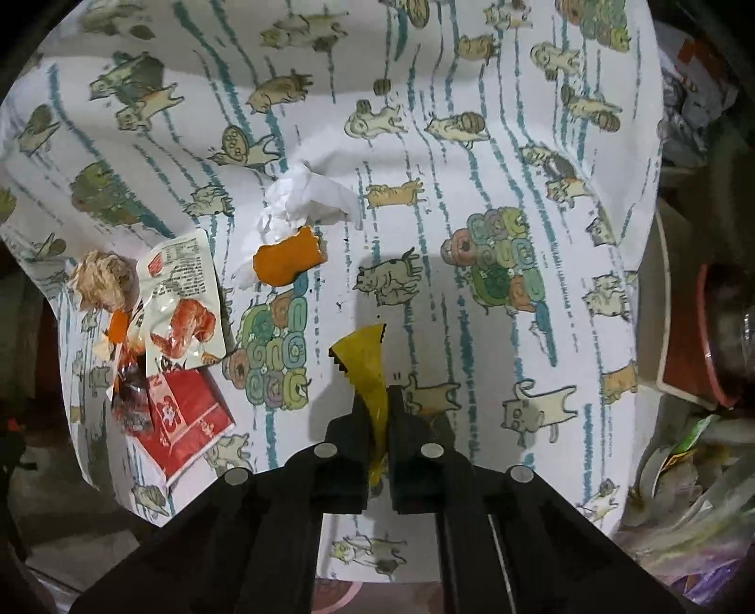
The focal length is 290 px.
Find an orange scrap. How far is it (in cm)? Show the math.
Position in the image: (279, 263)
Opposite edges: (280, 241), (296, 275)
Apparent span = √((296 − 280)² + (275 − 241)²) = 38 px
Physical span ≈ 2.4 cm
Distance from the camera = focal length × physical span ÷ apparent span = 290 × 2.4 ÷ 38 = 18.3 cm
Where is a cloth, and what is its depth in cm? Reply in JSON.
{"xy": [499, 158], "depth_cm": 18.5}
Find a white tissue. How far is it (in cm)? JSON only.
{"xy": [295, 199], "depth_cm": 16.5}
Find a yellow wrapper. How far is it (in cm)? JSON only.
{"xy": [368, 361], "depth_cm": 10.3}
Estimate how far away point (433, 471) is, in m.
0.07
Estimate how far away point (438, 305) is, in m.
0.17
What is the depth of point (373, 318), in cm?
17.4
